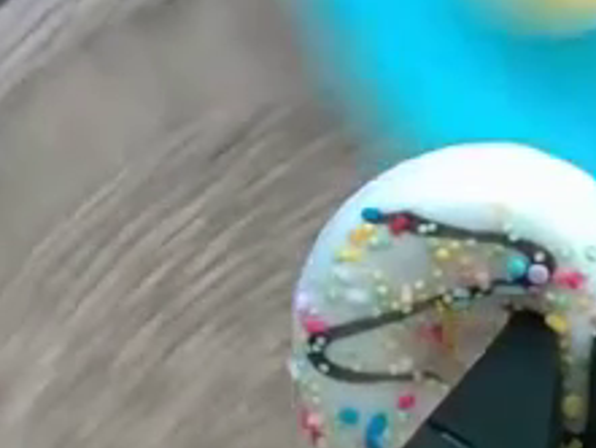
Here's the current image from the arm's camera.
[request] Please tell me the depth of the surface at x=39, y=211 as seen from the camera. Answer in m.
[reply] 0.236
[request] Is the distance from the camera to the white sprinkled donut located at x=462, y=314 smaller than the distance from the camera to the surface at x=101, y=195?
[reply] yep
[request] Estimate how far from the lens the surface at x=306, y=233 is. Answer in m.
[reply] 0.218
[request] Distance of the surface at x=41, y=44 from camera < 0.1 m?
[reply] nope
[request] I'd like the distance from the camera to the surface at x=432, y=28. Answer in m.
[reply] 0.191
